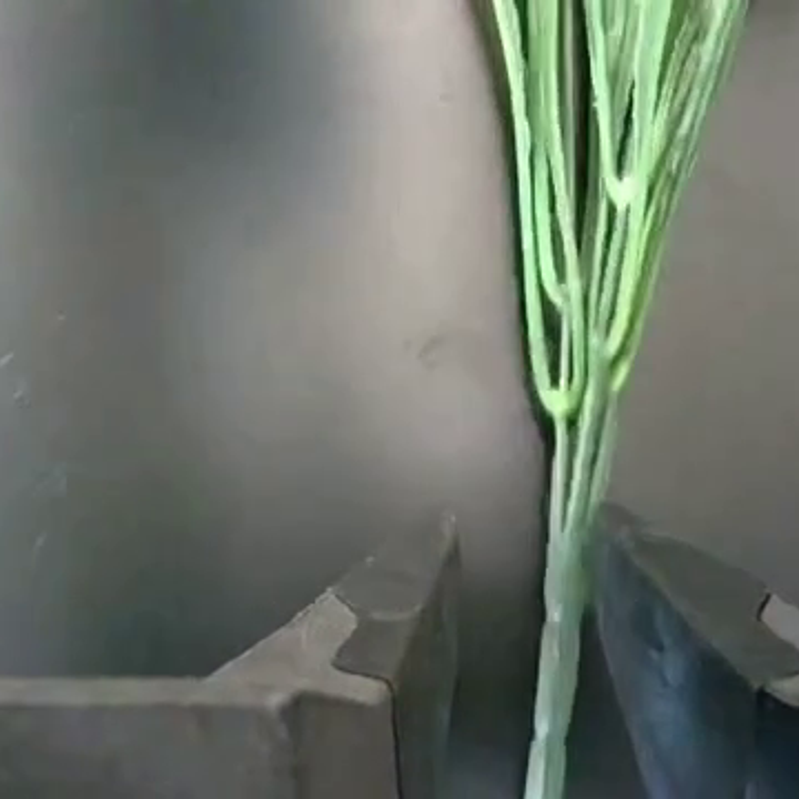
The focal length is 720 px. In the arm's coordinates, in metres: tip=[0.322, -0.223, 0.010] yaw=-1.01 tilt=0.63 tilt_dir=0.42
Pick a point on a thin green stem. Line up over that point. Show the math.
Thin green stem: pixel (558, 480)
Spot straight below the gripper: (518, 538)
Gap right in the image ≈ 0.006 m
Gap up in the image ≈ 0.009 m
Image right, in the arm's axes = (cos(yaw), sin(yaw)) = (cos(-1.01), sin(-1.01)) = (0.532, -0.847)
Image up, in the arm's axes = (-sin(yaw), cos(yaw)) = (0.847, 0.532)
Move = gap right * image right + gap up * image up = 0.006 * (0.532, -0.847) + 0.009 * (0.847, 0.532) = (0.011, 0.000) m
Target = tip + move = (0.322, -0.223) + (0.011, 0.000) = (0.333, -0.223) m
Length of the move = sqrt(0.011^2 + 0.000^2) = 0.011 m
Lined up to begin with (within 0.02 m)? 0.011 < 0.02, so yes
